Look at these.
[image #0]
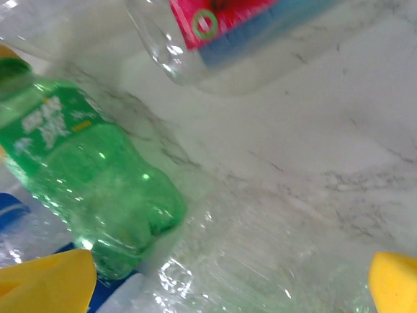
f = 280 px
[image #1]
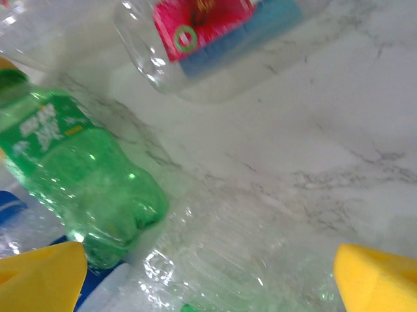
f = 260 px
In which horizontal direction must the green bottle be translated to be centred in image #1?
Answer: right
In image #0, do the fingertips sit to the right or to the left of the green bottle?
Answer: right
